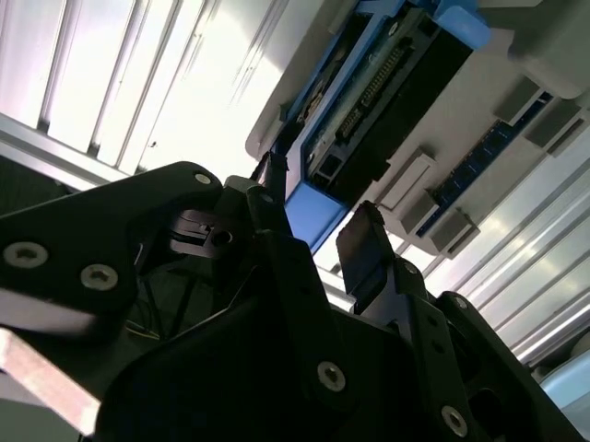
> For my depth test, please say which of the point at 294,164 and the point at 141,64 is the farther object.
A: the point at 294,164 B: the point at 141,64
B: the point at 141,64
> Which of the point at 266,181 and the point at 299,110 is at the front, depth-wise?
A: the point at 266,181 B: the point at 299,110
A: the point at 266,181
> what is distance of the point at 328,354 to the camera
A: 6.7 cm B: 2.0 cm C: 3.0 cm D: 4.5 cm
A: 6.7 cm
